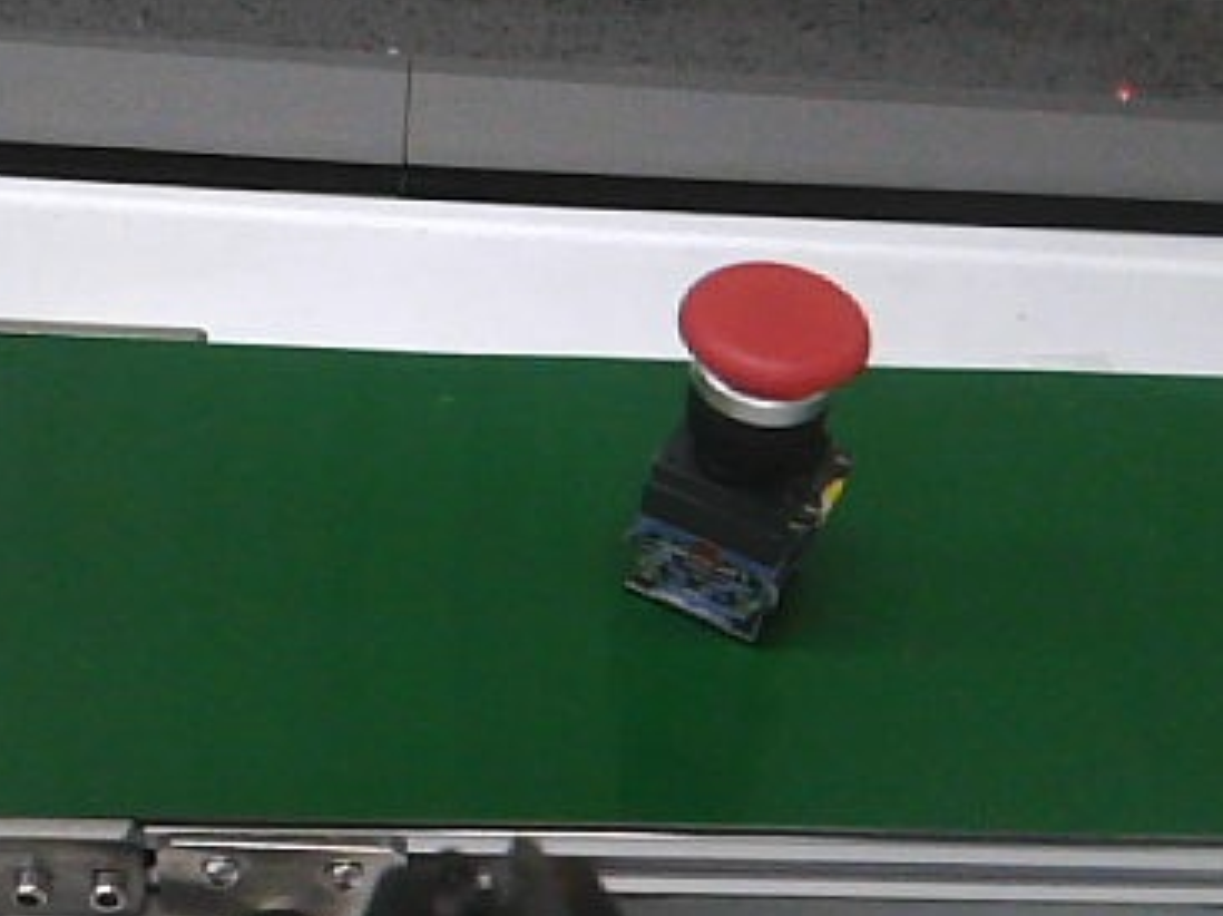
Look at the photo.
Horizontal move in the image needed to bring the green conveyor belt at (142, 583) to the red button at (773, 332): right.
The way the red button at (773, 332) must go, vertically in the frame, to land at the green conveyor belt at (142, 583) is down.
